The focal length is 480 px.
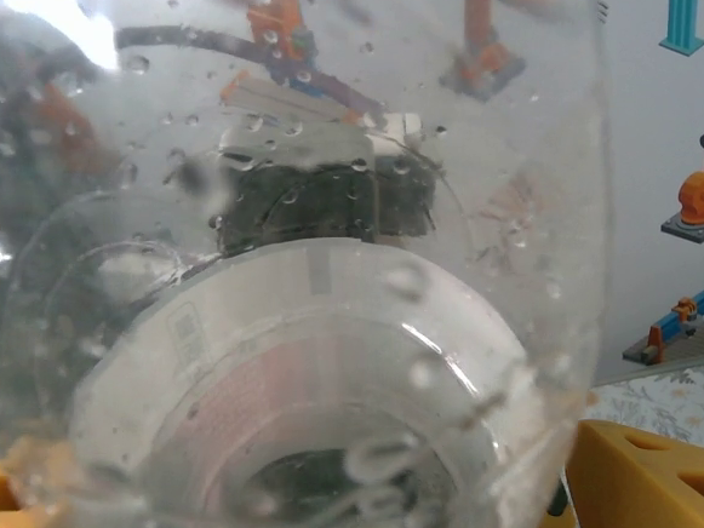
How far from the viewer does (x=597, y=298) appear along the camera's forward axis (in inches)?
30.27

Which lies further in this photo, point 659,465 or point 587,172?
point 587,172

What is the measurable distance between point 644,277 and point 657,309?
71 mm

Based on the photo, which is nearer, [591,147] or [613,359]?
[591,147]

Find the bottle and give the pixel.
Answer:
(316,286)

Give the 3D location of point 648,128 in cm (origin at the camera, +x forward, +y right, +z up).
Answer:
(66.7, 42.4, 19.3)

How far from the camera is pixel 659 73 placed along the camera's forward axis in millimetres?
638

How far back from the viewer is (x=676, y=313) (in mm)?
787

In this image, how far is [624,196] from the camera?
0.707 m

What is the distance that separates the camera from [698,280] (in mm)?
763

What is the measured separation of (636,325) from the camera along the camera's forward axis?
2.612 feet

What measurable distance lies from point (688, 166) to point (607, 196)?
124mm

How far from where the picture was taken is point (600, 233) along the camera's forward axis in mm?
725

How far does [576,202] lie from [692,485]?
0.703 metres

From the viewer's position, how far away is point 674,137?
0.672 metres

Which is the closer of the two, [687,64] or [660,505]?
[660,505]

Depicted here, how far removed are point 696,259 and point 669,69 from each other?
0.307 m

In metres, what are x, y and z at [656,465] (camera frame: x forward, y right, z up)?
(0.070, 0.046, -0.031)
